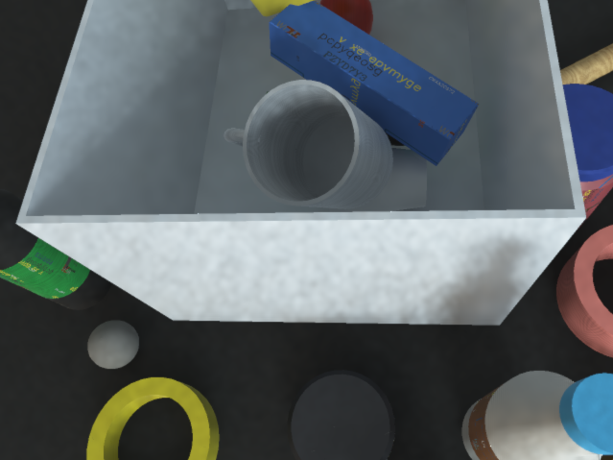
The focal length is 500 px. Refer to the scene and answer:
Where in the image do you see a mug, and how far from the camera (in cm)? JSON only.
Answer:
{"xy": [314, 148], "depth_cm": 43.9}

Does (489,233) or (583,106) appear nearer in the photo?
(489,233)

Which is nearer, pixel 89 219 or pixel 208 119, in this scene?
pixel 89 219

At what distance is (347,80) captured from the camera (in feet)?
1.332

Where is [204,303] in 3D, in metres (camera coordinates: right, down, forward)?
(-0.084, 0.061, 0.424)

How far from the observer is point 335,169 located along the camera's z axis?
433 mm

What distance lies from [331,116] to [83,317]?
308 millimetres

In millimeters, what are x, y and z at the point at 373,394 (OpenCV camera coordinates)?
(53, 129, 396)

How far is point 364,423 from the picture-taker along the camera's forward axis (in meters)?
0.388

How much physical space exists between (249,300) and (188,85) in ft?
0.790

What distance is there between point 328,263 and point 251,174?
0.270 ft

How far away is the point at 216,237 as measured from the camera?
28.9cm

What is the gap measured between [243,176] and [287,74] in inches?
5.46

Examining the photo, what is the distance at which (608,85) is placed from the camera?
1.689ft

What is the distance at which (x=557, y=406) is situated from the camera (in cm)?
21.5

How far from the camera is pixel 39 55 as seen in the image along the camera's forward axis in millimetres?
663

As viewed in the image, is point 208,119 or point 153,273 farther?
point 208,119

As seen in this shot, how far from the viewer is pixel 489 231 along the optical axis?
25.9cm

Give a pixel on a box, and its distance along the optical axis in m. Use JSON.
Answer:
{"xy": [371, 78], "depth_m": 0.398}

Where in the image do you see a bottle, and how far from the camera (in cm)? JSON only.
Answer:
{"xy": [556, 423], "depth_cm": 21.6}
